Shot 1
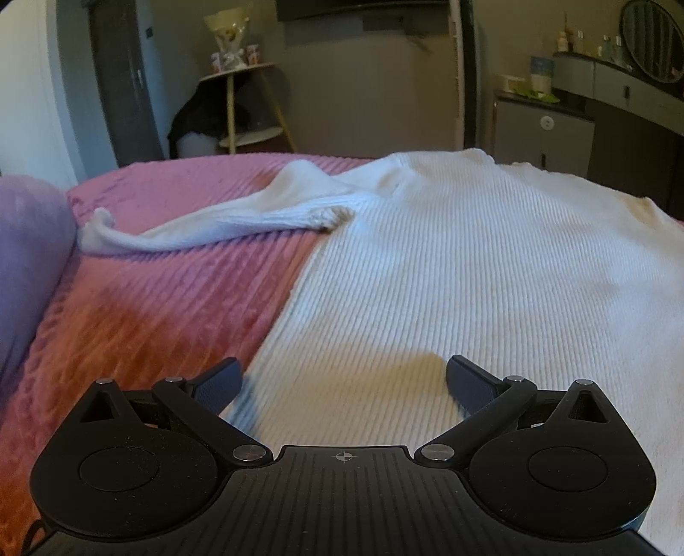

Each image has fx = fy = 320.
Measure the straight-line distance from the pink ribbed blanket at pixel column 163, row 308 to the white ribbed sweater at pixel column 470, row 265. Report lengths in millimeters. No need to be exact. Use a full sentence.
The pink ribbed blanket at pixel column 163, row 308 and the white ribbed sweater at pixel column 470, row 265 sit about 220 mm from each other.

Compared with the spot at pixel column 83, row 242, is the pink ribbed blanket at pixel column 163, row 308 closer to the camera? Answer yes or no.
yes

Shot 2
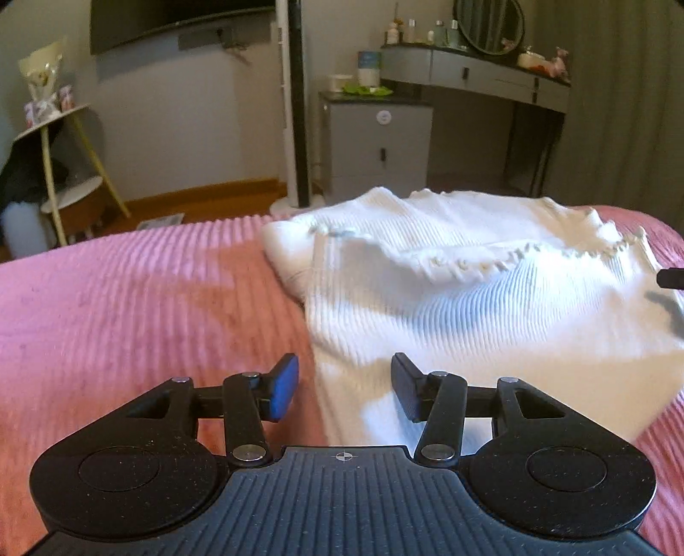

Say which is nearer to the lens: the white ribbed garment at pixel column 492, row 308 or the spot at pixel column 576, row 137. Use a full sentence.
In the comparison between the white ribbed garment at pixel column 492, row 308 and the spot at pixel column 576, row 137, the closer to the camera is the white ribbed garment at pixel column 492, row 308.

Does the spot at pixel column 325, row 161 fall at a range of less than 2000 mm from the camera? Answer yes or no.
yes

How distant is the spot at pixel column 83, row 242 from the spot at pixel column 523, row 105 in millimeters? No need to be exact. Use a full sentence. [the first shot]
Between the spot at pixel column 523, row 105 and the spot at pixel column 83, row 242, the distance is 1266 mm.

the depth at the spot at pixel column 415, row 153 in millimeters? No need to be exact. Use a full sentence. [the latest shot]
The camera's distance to the spot at pixel column 415, row 153 comes out to 1167 mm.

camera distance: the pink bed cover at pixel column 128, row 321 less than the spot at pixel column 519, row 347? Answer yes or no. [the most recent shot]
no

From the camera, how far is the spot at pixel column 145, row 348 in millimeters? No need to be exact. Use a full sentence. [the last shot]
The distance from the camera to the spot at pixel column 145, row 348 is 192 mm.

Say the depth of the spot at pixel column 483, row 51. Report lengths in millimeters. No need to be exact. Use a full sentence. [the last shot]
Along the camera's viewing axis, the spot at pixel column 483, row 51 is 1152 mm out.

